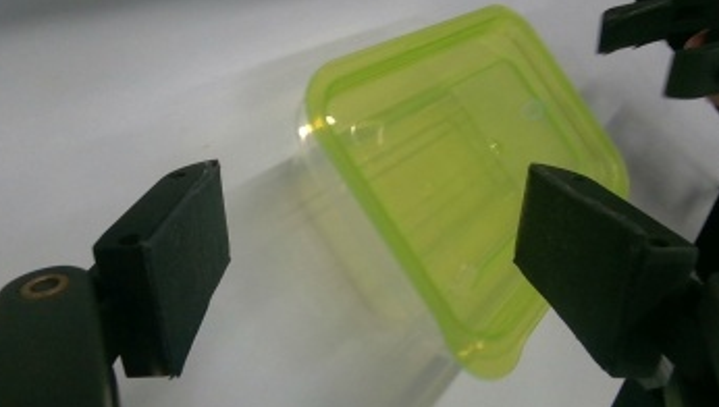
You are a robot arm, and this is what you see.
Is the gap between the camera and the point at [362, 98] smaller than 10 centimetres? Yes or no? no
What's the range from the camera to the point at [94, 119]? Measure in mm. That's 151 millimetres.
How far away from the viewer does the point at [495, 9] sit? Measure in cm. The point at [495, 9] sits about 21.8 centimetres away.
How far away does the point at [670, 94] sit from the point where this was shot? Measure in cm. The depth is 21.7 centimetres.
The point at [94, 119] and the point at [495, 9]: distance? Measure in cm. My estimate is 18.2 centimetres.
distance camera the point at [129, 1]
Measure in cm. The depth is 17.4 centimetres.
